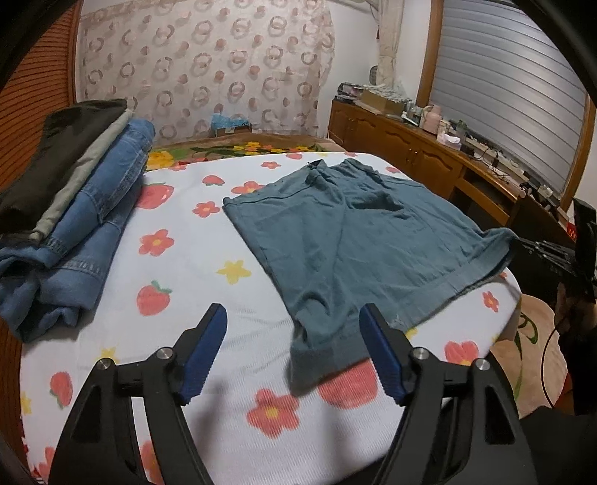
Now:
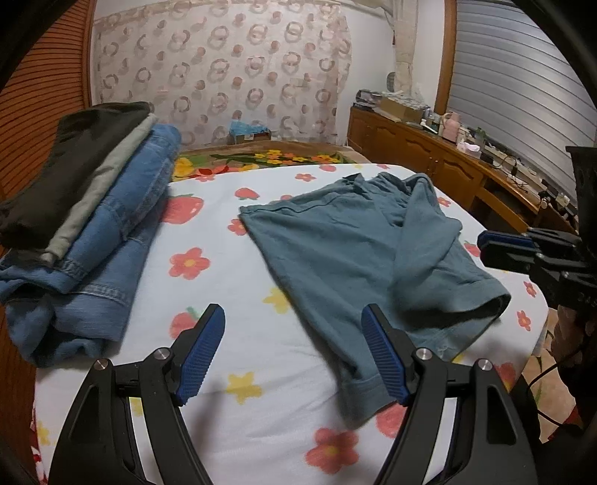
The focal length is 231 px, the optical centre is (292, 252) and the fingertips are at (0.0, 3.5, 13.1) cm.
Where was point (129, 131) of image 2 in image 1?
[107, 126]
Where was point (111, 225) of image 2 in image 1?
[89, 208]
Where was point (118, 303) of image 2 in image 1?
[93, 276]
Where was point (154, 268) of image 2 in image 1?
[126, 247]
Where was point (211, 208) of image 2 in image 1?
[179, 194]
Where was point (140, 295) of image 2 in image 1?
[113, 270]
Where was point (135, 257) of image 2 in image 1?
[110, 237]
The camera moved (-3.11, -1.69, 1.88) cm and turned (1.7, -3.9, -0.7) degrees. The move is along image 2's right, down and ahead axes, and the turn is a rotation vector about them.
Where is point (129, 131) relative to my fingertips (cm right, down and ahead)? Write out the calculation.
Match in image 1: (107, 126)
Lens distortion: too large to triangulate
Depth ≈ 18.0 cm
Right of the camera ≈ -18.0 cm
Down from the camera ≈ -13.3 cm
From the fingertips = (right, down, depth) − fingertips = (-18.0, -13.3, 18.0) − (0.0, 3.5, 13.1) = (-18.0, -16.8, 4.9) cm
Between the fingers? no
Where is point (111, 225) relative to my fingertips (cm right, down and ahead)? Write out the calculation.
Match in image 1: (89, 208)
Lens distortion: too large to triangulate
Depth ≈ 15.2 cm
Right of the camera ≈ -15.6 cm
Down from the camera ≈ -2.3 cm
From the fingertips = (right, down, depth) − fingertips = (-15.6, -2.3, 15.2) − (0.0, 3.5, 13.1) = (-15.6, -5.8, 2.1) cm
Between the fingers? no
